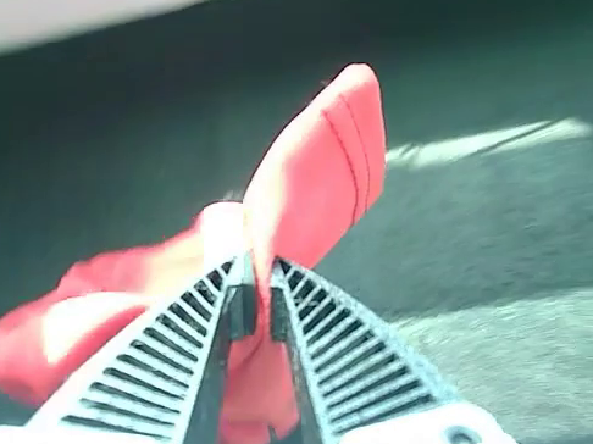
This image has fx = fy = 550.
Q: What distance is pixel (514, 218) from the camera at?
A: 37.5 centimetres
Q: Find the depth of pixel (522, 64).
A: 41.0 centimetres
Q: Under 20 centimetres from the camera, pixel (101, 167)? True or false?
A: false
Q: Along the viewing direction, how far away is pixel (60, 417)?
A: 8.3 centimetres
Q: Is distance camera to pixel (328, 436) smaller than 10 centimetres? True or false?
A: true
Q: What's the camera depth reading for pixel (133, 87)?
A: 47.2 centimetres
